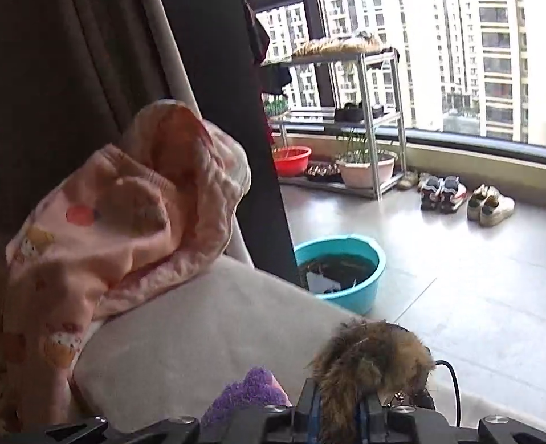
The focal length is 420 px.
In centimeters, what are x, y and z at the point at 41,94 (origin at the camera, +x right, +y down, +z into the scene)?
(-36.4, -20.9, 57.2)

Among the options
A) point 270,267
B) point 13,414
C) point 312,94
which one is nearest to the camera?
point 13,414

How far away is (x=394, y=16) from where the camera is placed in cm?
211.4

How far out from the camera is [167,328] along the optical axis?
401 millimetres

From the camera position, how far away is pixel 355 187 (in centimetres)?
229.6

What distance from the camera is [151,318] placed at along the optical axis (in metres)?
0.423

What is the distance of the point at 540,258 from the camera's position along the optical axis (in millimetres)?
1417

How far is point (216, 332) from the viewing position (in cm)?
38.1

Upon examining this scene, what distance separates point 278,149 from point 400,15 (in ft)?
4.091

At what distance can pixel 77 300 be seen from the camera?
0.388 m

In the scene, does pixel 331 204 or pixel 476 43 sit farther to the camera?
pixel 331 204

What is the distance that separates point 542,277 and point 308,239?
105.0cm

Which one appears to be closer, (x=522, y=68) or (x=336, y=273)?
(x=336, y=273)

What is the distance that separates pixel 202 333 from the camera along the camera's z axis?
0.383 meters

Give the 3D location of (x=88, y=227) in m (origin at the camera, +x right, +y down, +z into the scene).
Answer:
(-0.220, 0.000, 0.471)

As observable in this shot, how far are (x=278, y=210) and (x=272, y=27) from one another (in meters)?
2.186

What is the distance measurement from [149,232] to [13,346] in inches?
8.25

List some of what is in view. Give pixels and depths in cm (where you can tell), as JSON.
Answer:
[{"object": "teal basin", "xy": [340, 271], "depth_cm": 152.6}, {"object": "pink blanket", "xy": [115, 223], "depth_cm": 48.1}, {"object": "purple toy", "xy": [246, 394]}, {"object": "brown furry tail charm", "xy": [369, 360]}]
